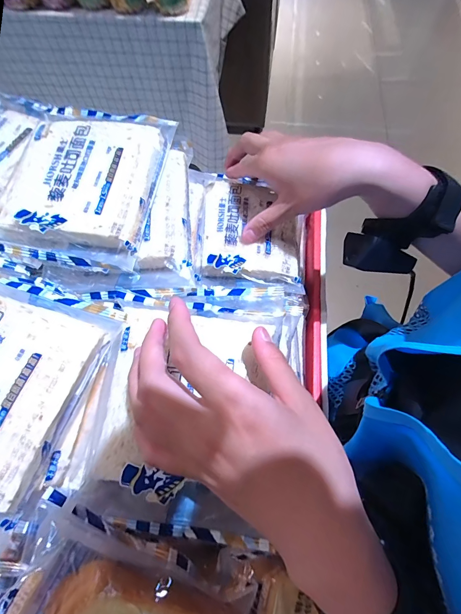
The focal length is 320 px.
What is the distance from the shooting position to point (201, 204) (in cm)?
29.2

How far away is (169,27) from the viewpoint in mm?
1088

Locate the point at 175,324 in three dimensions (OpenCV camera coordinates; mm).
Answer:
(-28, 9, 159)

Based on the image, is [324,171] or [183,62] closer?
[324,171]

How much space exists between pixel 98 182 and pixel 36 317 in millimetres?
113

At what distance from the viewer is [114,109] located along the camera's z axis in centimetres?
130.0

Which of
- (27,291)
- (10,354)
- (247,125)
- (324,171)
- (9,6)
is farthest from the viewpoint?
(247,125)

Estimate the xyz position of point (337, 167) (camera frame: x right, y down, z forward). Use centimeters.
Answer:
(7.8, -10.1, 23.5)

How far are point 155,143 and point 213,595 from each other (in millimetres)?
299

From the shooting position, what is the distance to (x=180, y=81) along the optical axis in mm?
1208

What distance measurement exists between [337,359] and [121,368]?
0.813 feet

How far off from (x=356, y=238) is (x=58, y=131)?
0.262m

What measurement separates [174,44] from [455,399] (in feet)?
4.499

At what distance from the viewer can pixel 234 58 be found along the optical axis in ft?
4.970

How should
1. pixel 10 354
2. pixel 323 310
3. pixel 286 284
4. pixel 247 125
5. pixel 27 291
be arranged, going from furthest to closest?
pixel 247 125 > pixel 323 310 > pixel 286 284 > pixel 27 291 > pixel 10 354

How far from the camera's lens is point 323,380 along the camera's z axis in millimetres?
324

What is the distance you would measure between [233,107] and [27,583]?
6.400 feet

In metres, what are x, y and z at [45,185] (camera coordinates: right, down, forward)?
(-0.137, -0.089, 0.245)

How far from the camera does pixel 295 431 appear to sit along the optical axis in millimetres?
142

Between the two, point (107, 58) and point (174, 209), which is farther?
point (107, 58)

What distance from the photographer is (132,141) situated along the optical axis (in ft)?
0.847

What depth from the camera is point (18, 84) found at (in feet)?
3.998

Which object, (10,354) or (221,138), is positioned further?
(221,138)
